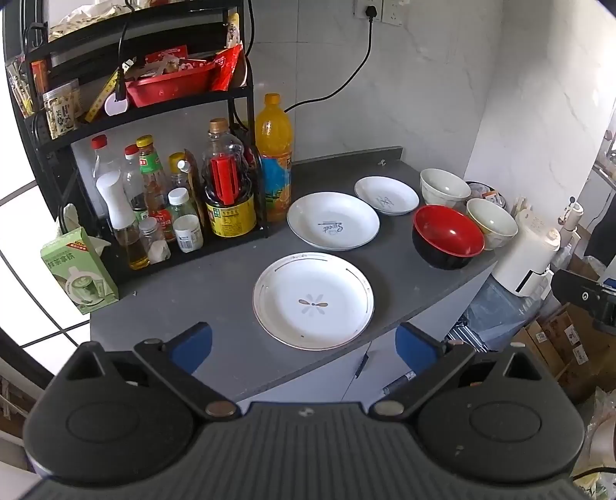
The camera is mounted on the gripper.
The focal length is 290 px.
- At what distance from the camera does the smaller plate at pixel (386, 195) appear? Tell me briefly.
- Close to 74.8 cm.
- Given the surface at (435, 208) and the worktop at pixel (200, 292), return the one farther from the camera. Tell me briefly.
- Probably the surface at (435, 208).
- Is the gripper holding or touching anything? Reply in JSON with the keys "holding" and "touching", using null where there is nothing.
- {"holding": null, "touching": null}
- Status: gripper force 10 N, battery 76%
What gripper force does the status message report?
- 10 N
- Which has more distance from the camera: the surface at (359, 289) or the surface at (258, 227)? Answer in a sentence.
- The surface at (258, 227) lies farther out.
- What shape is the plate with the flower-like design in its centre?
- The plate is round.
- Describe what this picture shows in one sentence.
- A black gripper is over a dark grey kitchen counter with white plates, several bowls, and a black rack full of bottles and condiments.
